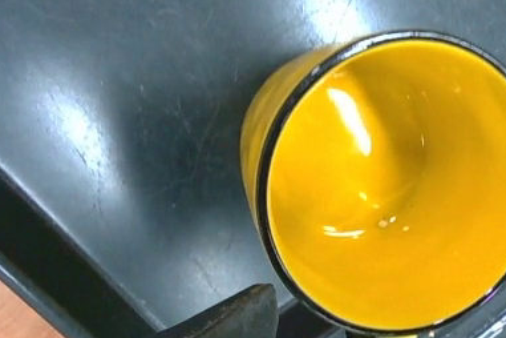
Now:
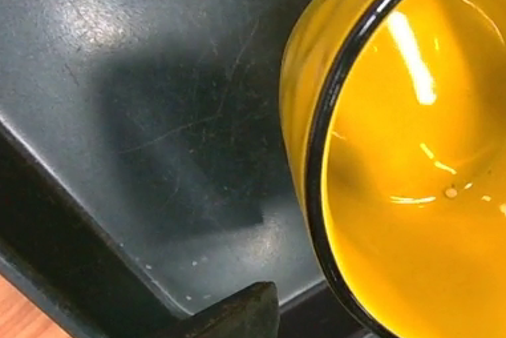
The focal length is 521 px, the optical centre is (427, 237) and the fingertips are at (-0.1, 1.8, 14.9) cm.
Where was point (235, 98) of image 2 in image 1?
[205, 164]
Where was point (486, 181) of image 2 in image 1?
[405, 209]
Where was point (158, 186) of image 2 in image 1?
[149, 236]
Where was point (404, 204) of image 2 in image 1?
[343, 233]
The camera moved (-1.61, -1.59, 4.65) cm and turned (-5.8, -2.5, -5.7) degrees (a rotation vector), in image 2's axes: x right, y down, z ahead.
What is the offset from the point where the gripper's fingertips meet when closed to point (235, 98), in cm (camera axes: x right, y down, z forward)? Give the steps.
In image 1: (205, 164)
Lens distortion: small
Without the rotation = (205, 164) rotated by (5.8, 2.5, 5.7) degrees = (238, 90)
Parallax in y = 90 - 98 = -8 px, too small to triangulate
Depth by eye ≈ 15.2 cm
Right of the camera = (x - centre x) × depth / focal length = (235 - 427) × 15.2 / 521 = -5.6 cm
Down from the camera = (y - centre y) × depth / focal length = (98 - 237) × 15.2 / 521 = -4.1 cm
Offset = (right, down, depth) - fingertips = (-5.6, -4.1, 15.2) - (-0.1, 1.8, 14.9) = (-5.5, -5.9, 0.3) cm
If I closed now, would that point be between the fingertips? no
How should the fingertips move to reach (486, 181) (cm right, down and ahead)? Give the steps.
In image 1: (405, 209)
Lens distortion: small
Without the rotation = (405, 209) rotated by (5.8, 2.5, 5.7) degrees = (433, 155)
Parallax in x = 433 - 486 = -53 px
Pixels from centre = 433 - 427 = 6 px
Depth = (focal length × move right - pixels from centre × move ahead) / parallax = (521 × (-1.61) - 6 × 4.65) / (-53) = (-838.81 - 27.9) / (-53) = -866.71 / (-53) = 16.4 cm
Right of the camera = (x - centre x) × depth / focal length = (486 - 427) × 16.4 / 521 = 1.9 cm
Down from the camera = (y - centre y) × depth / focal length = (181 - 237) × 16.4 / 521 = -1.8 cm
Offset = (right, down, depth) - fingertips = (1.9, -1.8, 16.4) - (-0.1, 1.8, 14.9) = (2.0, -3.6, 1.5) cm
If I closed now, would that point be between the fingertips? no
